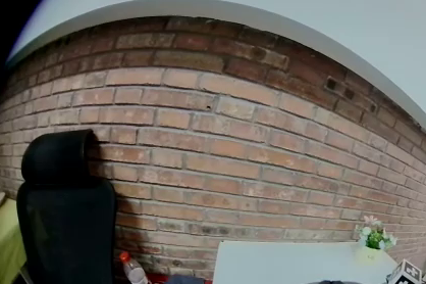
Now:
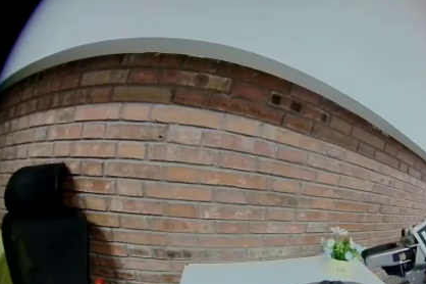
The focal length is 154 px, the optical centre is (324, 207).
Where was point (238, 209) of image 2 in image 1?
[283, 190]
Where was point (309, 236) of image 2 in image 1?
[342, 222]
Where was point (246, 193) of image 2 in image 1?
[292, 174]
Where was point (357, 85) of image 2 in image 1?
[411, 82]
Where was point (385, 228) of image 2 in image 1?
[409, 222]
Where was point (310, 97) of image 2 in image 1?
[362, 86]
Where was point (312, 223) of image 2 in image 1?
[347, 210]
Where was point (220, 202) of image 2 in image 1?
[266, 181]
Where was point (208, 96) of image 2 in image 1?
[264, 71]
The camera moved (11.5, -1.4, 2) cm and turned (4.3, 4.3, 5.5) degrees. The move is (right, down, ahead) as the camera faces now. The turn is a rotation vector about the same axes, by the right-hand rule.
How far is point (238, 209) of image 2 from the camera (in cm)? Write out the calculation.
In image 1: (283, 190)
Lens distortion: too large to triangulate
Depth: about 51.5 cm
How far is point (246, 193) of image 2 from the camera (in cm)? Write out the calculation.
In image 1: (292, 174)
Lens distortion: too large to triangulate
Depth: about 51.1 cm
